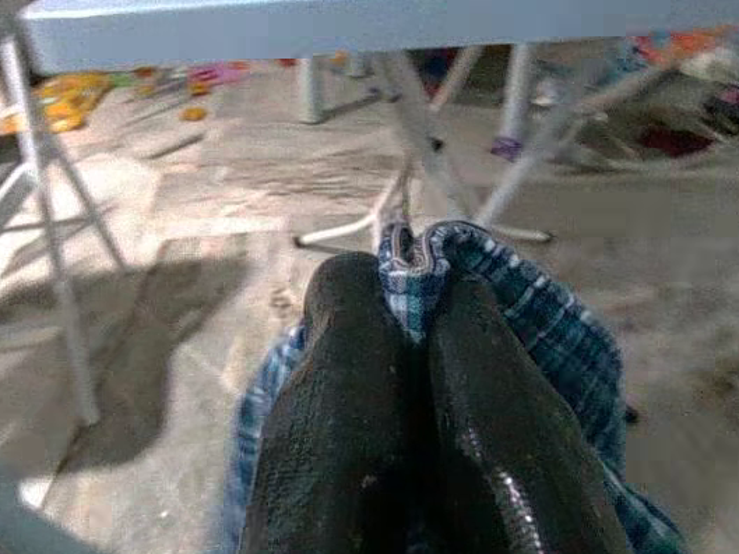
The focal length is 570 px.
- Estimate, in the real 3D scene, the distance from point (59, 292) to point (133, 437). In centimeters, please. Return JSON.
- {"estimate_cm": 28}
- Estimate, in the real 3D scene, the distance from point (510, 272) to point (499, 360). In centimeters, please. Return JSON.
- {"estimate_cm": 4}
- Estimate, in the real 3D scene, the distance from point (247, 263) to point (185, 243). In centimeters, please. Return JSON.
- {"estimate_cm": 19}
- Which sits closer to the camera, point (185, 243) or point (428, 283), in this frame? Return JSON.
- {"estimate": "point (428, 283)"}
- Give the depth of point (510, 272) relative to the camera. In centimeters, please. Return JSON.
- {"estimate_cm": 11}
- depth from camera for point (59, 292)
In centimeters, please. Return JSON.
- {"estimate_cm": 97}
